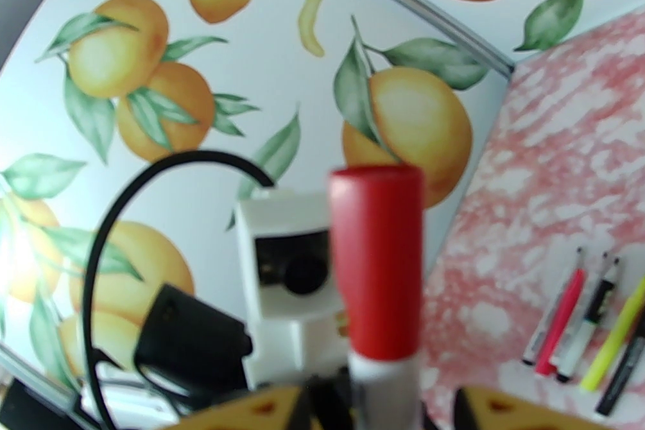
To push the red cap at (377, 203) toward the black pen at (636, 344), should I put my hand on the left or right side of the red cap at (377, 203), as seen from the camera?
left

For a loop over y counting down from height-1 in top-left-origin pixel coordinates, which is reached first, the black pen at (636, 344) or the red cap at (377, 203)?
the black pen

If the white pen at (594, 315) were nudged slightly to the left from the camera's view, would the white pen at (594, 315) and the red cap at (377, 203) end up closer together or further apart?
closer together

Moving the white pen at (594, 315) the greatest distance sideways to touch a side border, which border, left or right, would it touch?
left

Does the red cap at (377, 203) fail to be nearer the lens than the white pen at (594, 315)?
no

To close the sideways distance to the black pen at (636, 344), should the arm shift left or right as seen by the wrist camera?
right

